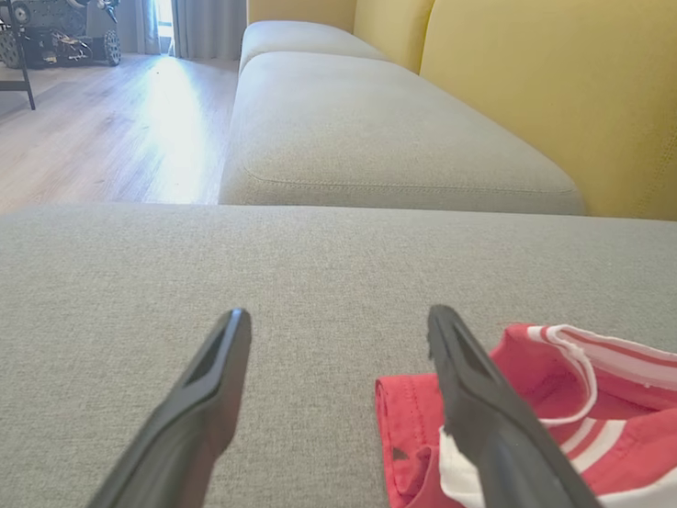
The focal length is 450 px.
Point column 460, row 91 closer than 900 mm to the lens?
nope
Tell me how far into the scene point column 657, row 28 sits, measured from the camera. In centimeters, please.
about 64.6 cm
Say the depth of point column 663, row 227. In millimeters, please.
about 496 mm
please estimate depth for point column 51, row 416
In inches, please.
about 8.3 in
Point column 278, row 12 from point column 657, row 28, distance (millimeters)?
about 2448 mm
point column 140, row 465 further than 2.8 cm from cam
yep
